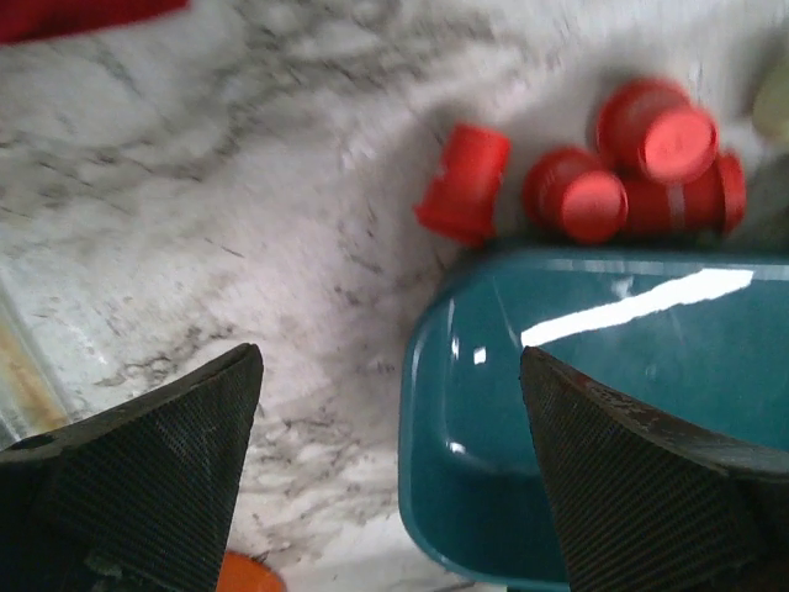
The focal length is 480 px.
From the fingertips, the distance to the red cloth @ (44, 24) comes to 0.19 m.
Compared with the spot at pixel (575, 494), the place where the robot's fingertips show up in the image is higher.
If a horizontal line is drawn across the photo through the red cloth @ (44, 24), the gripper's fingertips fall below it.
